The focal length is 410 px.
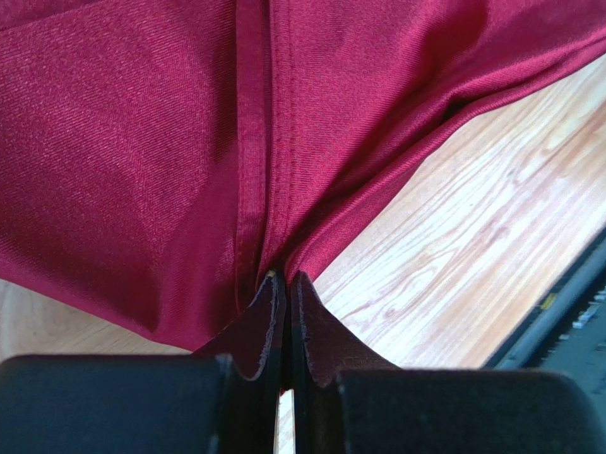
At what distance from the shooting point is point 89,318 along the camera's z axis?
5.06 inches

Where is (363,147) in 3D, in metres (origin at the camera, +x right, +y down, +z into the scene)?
(0.023, -0.030, 0.155)

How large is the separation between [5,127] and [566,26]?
0.217 metres

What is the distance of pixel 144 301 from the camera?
13.3 centimetres

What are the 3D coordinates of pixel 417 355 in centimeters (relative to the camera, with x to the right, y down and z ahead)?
(5.6, 6.3, 20.0)

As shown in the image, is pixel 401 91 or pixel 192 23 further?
pixel 401 91

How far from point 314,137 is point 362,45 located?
0.038 metres

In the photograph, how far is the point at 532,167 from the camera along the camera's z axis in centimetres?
21.0

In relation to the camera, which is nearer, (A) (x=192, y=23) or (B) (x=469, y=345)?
(A) (x=192, y=23)

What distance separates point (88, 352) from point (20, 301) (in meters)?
0.028

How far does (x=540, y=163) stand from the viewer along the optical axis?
0.212m

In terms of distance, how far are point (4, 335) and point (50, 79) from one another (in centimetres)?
7.6

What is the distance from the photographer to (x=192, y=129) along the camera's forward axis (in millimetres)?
131

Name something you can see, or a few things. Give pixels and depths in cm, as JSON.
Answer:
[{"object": "napkin", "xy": [117, 161], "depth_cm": 12.1}]

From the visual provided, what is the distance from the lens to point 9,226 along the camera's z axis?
0.365ft

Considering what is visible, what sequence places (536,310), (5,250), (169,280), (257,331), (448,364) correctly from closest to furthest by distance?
(257,331) → (5,250) → (169,280) → (448,364) → (536,310)

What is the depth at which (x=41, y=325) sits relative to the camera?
0.123m

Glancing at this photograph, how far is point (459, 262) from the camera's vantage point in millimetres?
200
